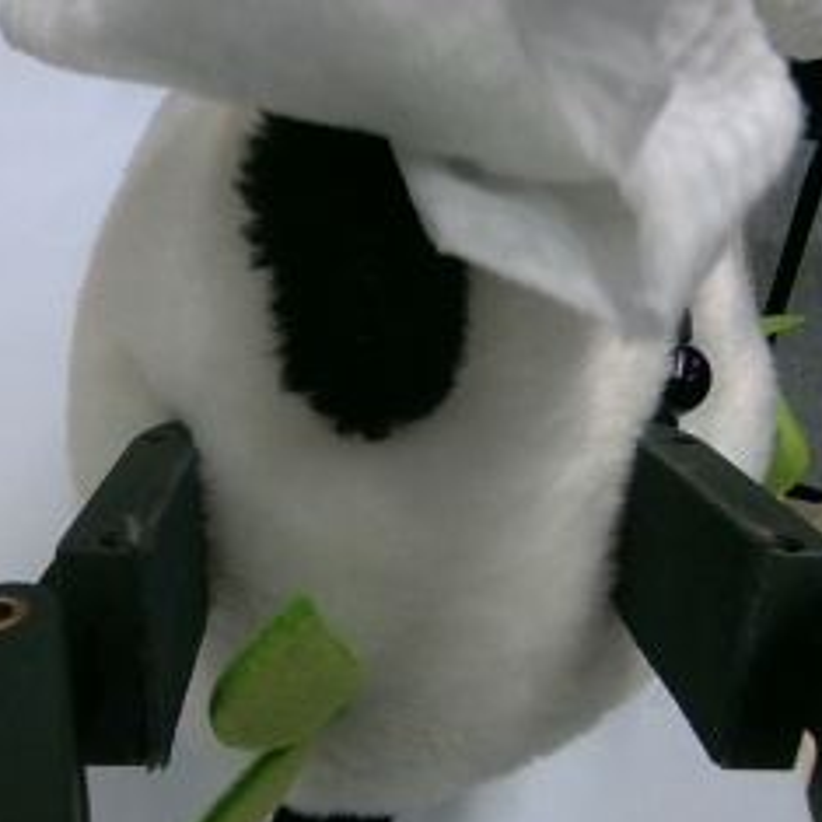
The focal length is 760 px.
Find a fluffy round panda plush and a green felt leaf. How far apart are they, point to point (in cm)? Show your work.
Fluffy round panda plush: at (411, 404), depth: about 8.6 cm
Green felt leaf: at (285, 690), depth: about 9.2 cm
Difference across the image: about 3.8 cm
Depth difference = 9.2 - 8.6 = 0.6 cm
Straight-line distance = sqrt(difference across the image^2 + depth difference^2) = sqrt(3.8^2 + 0.6^2) = 3.8 cm
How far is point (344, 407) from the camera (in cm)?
8.8
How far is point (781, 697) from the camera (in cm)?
7.0
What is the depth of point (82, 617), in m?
0.072
